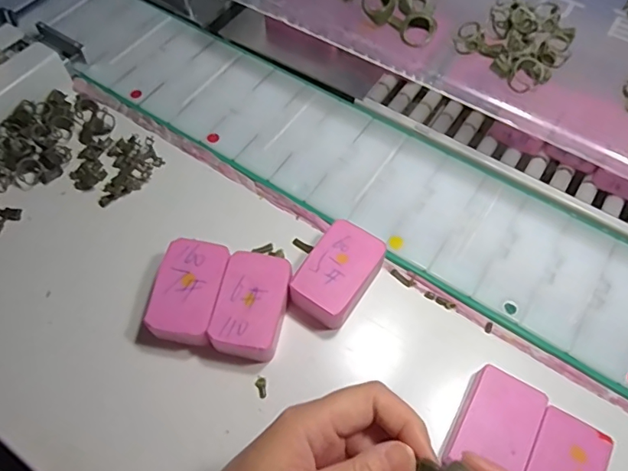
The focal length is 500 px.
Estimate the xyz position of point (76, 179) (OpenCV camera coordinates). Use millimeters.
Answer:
(-207, -49, 434)

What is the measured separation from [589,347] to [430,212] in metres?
0.15

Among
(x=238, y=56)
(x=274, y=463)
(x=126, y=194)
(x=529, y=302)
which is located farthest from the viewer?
(x=238, y=56)

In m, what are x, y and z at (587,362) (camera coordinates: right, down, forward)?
(0.195, 0.091, 0.355)

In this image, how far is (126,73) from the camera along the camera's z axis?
48.9cm

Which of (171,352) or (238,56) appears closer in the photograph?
(171,352)

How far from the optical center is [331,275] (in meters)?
0.36

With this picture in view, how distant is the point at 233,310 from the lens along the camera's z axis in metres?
0.35

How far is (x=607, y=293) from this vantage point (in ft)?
1.24

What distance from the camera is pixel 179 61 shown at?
49.7 centimetres

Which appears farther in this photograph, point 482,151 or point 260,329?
point 482,151

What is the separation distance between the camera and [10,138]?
42.8 cm

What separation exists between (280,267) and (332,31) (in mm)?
190

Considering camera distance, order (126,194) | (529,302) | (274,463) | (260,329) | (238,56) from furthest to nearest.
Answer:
(238,56) > (126,194) > (529,302) > (260,329) > (274,463)

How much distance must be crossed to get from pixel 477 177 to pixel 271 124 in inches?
7.47

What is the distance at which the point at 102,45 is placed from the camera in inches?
19.83

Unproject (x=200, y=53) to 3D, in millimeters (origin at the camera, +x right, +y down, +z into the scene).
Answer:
(-116, -185, 505)

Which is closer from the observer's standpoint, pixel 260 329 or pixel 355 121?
pixel 260 329

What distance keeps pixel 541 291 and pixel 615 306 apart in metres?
0.06

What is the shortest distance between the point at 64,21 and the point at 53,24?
0.041 feet

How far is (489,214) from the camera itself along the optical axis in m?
0.41

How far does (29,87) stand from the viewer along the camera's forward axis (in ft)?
1.46

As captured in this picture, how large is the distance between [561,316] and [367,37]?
257 millimetres
